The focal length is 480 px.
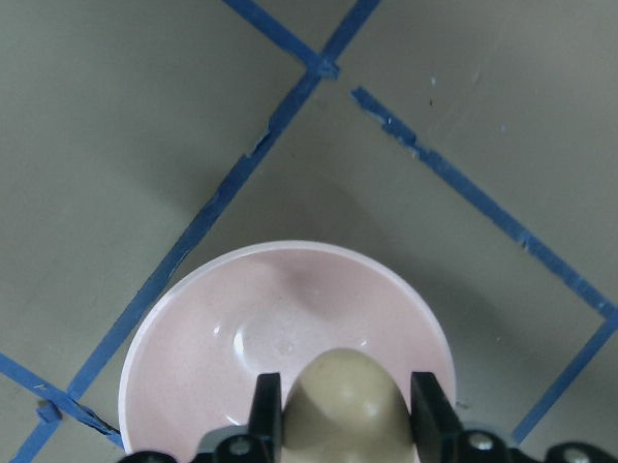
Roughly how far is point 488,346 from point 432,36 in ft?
0.61

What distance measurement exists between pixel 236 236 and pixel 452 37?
0.17 metres

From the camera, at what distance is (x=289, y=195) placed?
27.1cm

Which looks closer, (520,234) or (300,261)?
(300,261)

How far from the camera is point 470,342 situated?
0.968ft

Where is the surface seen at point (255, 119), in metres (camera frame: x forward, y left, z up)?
(0.263, 0.029, 0.062)

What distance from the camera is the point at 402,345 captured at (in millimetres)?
245

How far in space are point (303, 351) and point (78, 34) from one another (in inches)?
8.28

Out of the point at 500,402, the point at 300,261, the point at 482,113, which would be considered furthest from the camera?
the point at 500,402

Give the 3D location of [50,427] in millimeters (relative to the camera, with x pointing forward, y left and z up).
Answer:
(279, 151, -114)

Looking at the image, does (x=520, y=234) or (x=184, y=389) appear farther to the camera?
(x=520, y=234)

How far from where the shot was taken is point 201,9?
0.827 ft

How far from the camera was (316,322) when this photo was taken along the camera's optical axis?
0.27 m

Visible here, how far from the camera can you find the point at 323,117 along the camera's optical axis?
0.27 meters

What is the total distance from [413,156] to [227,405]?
17.7 cm

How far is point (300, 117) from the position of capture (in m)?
0.27

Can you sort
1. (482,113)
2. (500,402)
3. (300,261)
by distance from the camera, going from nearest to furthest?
1. (300,261)
2. (482,113)
3. (500,402)

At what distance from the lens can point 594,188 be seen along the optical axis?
287mm

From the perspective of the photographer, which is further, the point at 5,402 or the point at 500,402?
the point at 500,402

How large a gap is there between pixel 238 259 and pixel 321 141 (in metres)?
0.09

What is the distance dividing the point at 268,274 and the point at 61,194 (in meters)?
0.12

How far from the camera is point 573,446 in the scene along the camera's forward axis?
0.346ft

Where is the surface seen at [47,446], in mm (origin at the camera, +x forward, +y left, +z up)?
(280, 154, -127)
